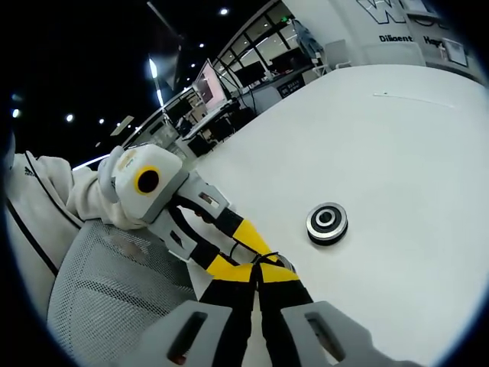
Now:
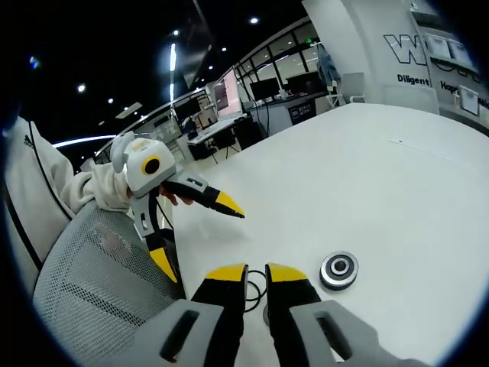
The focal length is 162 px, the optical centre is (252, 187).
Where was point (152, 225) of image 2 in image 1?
moved
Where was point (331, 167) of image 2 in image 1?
[316, 129]
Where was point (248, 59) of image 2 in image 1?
[228, 49]
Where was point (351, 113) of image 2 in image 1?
[336, 78]
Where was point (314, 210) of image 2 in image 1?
[300, 171]
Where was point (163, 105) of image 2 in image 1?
[155, 112]
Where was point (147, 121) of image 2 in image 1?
[143, 131]
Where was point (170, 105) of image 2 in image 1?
[162, 111]
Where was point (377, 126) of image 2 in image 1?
[360, 85]
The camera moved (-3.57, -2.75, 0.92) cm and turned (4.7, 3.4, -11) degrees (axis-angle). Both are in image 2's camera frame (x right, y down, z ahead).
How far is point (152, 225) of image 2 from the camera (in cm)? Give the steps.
In image 1: it moved, so can't triangulate
Depth by eye: about 17.9 cm
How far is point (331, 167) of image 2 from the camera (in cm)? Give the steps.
In image 1: (316, 129)
Lens distortion: too large to triangulate
Depth by eye: about 32.2 cm
